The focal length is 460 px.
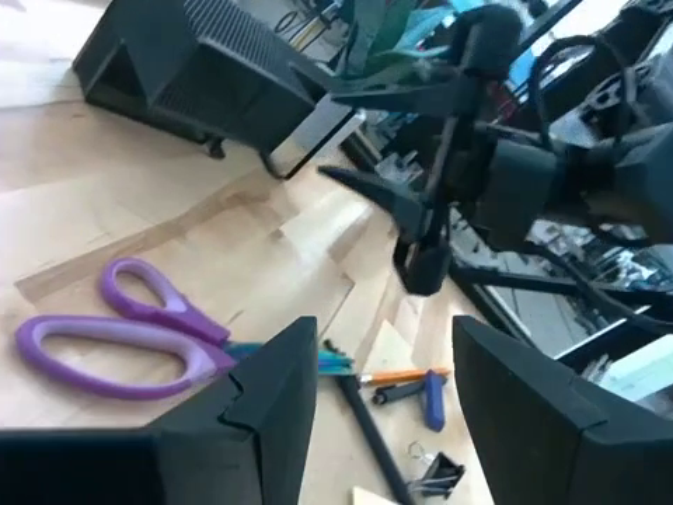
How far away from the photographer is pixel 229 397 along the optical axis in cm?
6.7

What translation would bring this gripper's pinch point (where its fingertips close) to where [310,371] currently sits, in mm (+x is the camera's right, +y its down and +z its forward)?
(-17, 3, -19)

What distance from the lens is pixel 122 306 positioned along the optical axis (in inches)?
9.08

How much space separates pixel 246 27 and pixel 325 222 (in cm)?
20.4

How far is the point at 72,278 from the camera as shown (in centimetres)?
22.5

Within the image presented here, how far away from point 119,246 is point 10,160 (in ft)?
0.227

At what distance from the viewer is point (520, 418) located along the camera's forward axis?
7.1cm

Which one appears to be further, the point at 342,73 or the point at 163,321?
the point at 342,73

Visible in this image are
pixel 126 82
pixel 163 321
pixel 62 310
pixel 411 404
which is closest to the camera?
pixel 62 310

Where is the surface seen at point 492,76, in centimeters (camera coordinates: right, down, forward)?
(9.3, -10.4, 26.8)

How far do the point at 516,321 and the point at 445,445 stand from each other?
16.09 inches

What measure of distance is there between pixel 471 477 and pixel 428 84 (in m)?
0.314

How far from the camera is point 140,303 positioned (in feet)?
0.777

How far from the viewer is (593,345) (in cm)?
69.0

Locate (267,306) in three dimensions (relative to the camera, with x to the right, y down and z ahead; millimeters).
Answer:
(-49, 38, 323)

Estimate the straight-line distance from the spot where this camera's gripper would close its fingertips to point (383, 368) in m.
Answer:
0.287

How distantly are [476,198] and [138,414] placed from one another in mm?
223

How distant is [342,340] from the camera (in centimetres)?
36.4

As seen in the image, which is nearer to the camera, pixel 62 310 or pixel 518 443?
pixel 518 443

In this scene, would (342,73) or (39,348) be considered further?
(342,73)

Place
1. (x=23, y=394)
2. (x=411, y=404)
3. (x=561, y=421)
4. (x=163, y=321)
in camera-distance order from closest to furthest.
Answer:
(x=561, y=421)
(x=23, y=394)
(x=163, y=321)
(x=411, y=404)

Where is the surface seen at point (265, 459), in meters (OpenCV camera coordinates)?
(-0.010, 0.029, 0.062)

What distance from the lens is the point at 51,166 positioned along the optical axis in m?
0.259

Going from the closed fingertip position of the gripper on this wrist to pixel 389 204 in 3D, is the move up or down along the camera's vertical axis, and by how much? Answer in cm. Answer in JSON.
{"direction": "up", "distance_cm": 5.2}

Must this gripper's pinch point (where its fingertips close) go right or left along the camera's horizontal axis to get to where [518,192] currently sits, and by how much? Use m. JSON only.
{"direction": "right", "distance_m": 0.088}

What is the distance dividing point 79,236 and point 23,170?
0.150ft

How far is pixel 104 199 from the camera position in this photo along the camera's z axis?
273 mm
